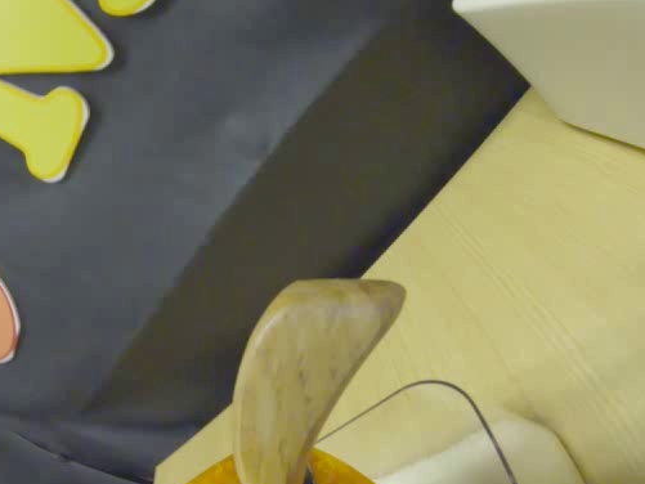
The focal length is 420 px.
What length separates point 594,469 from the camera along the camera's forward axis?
0.176 m

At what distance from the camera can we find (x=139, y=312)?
508mm

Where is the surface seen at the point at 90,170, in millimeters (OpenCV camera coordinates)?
(-233, -91, 385)

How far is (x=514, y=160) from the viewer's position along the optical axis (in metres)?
0.395

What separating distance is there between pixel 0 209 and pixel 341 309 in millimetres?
497

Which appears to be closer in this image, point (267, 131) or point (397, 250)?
point (267, 131)

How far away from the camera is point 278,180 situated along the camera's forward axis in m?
0.417

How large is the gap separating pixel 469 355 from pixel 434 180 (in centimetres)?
21.5

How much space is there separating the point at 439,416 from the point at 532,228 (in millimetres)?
192

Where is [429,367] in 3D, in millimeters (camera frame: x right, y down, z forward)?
(95, 119, 345)

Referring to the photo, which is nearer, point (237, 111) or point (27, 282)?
point (237, 111)

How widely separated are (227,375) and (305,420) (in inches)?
22.84

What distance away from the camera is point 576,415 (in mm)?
211

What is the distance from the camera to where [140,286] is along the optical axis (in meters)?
0.481

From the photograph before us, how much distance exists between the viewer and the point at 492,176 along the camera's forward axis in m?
0.413

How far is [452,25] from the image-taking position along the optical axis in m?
0.331

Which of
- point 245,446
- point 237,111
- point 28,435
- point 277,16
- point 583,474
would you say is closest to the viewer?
point 245,446

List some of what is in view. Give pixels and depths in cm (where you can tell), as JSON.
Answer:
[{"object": "cream toaster", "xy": [644, 57]}, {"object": "wooden spoon", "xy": [296, 379], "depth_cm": 8.7}]
